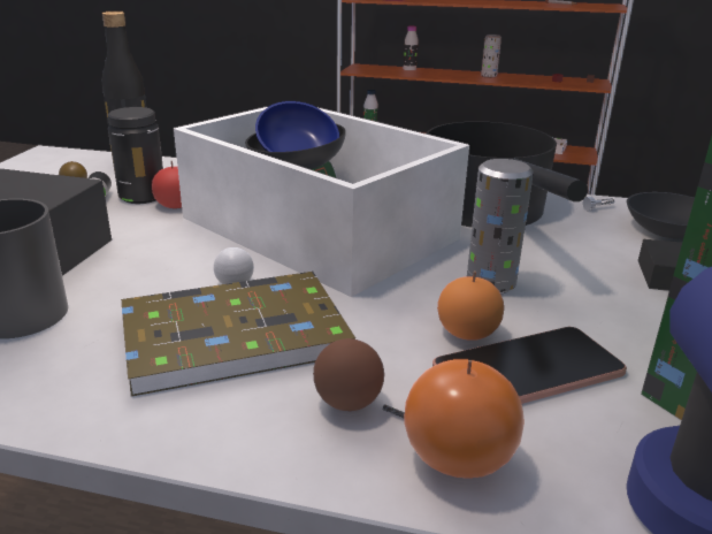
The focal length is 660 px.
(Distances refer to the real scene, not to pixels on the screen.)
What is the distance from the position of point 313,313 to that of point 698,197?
33.2 cm

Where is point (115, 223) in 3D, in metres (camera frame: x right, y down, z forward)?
(-0.311, -0.056, 0.845)

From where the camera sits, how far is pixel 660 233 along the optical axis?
0.826 metres

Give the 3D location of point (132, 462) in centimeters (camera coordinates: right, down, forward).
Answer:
(-16.1, 14.1, 47.2)

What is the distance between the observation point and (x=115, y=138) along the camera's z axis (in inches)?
33.90

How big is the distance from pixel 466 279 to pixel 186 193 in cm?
40.5

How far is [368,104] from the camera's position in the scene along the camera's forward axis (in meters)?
2.435

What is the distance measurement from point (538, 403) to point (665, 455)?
4.51 inches

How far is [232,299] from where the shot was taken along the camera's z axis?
0.644m

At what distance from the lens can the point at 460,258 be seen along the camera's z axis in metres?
0.777

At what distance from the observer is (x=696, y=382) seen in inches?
16.13

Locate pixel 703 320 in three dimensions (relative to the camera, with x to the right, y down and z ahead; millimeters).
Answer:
(200, 31, 389)

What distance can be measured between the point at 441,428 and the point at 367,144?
0.506 meters

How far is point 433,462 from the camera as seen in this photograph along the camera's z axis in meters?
0.446

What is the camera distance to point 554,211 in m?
0.912

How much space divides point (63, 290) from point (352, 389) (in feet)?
1.080

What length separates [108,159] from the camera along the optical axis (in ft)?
3.526
